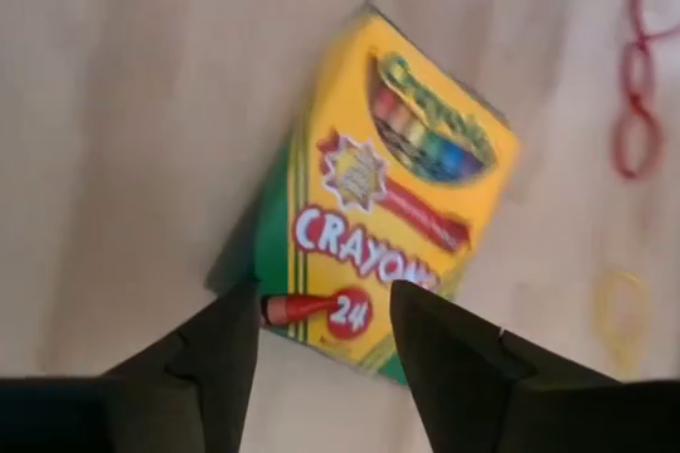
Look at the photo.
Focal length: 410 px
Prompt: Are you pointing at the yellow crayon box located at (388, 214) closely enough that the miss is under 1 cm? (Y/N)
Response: N

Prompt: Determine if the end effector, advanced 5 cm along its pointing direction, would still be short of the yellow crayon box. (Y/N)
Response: N

